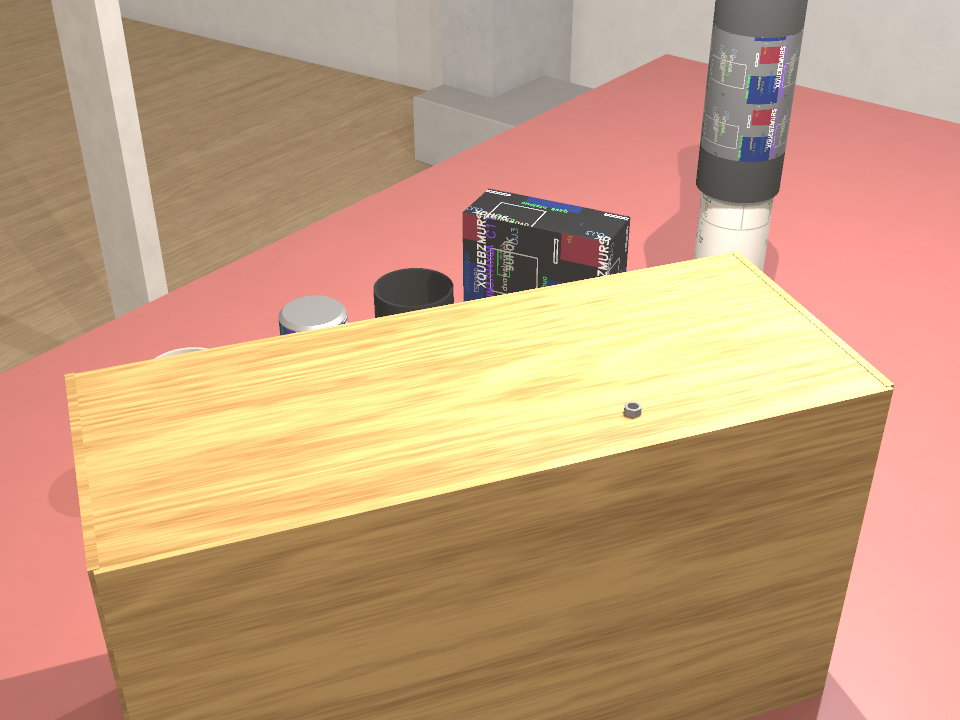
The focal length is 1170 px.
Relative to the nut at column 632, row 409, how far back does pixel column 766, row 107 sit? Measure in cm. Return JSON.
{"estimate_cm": 29.1}

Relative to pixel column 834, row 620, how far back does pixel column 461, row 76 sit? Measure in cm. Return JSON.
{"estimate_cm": 264.7}

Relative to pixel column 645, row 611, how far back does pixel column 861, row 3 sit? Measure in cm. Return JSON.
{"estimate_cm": 235.0}

